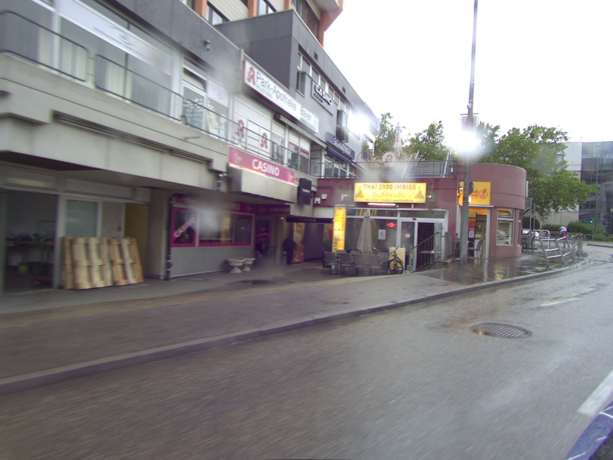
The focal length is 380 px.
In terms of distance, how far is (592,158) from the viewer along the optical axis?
62.9 meters

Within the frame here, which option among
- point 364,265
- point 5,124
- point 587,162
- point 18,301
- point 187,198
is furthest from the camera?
point 587,162

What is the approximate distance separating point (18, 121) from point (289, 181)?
31.0 feet

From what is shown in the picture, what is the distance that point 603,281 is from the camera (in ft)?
34.0

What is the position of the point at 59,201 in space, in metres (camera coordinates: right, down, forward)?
(-5.74, -0.65, 8.87)

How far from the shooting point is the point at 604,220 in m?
58.6

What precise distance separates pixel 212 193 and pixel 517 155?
49054 millimetres

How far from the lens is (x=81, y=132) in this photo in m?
7.00

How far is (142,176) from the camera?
8543 millimetres

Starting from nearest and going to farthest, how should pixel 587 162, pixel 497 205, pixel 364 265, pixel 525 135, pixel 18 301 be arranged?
pixel 18 301
pixel 364 265
pixel 497 205
pixel 525 135
pixel 587 162

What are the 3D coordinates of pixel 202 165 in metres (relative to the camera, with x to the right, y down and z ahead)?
(-2.79, -1.66, 10.22)

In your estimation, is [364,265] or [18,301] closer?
[18,301]

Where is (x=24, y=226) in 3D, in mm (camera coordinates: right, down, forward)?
(-8905, -116, 12037)

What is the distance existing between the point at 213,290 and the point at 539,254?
14518 mm

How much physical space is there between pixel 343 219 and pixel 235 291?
7679 mm

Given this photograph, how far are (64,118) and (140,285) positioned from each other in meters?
4.80

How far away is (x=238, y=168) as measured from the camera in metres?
11.2

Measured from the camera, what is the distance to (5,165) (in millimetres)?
7666

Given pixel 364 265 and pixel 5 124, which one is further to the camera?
pixel 364 265

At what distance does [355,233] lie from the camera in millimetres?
18899

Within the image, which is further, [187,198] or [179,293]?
[187,198]

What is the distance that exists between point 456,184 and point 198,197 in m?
9.88

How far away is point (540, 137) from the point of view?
164 feet
